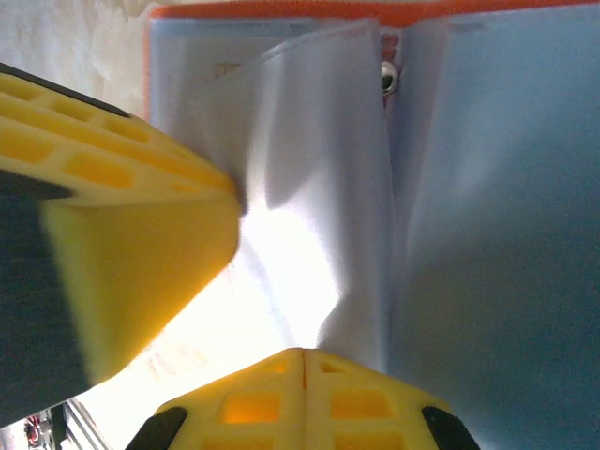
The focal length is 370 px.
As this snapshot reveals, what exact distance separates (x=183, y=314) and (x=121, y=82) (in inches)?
3.98

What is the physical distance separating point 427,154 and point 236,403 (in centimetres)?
6.2

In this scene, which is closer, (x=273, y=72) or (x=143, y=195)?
(x=143, y=195)

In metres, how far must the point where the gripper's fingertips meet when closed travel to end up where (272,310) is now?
0.025

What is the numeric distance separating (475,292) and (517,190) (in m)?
0.022

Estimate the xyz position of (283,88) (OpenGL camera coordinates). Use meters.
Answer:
(-0.004, 0.033, -0.086)

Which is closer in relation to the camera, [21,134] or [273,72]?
[21,134]

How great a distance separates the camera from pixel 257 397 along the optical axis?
0.071 metres

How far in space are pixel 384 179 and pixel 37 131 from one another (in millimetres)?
66

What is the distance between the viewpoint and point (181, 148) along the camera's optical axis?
91mm

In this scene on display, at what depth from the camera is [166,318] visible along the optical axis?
7.0 centimetres

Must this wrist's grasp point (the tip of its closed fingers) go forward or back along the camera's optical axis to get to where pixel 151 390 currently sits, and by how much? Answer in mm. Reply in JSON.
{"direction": "forward", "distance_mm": 99}

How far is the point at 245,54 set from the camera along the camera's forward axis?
100mm

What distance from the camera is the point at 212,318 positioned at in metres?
0.142

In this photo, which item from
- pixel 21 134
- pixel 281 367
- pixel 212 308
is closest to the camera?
pixel 21 134

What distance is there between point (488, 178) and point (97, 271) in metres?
0.069

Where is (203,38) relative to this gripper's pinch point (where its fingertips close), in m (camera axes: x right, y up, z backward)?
(-0.030, 0.093, -0.019)

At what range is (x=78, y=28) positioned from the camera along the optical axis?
0.560 feet

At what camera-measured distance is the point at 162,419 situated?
0.060 meters

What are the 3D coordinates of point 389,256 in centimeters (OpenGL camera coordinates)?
(2.0, -0.6, -8.5)

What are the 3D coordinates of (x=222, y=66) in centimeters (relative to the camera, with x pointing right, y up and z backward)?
(-2.2, 4.7, -10.6)

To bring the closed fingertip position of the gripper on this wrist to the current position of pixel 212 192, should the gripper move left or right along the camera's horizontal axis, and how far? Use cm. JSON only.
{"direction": "left", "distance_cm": 1.8}

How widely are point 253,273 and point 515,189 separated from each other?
0.250 ft

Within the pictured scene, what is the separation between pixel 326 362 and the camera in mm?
82

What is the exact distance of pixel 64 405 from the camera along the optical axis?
0.321 meters

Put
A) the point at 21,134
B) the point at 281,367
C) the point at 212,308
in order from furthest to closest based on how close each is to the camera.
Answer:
the point at 212,308 → the point at 281,367 → the point at 21,134

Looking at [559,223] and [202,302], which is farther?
[202,302]
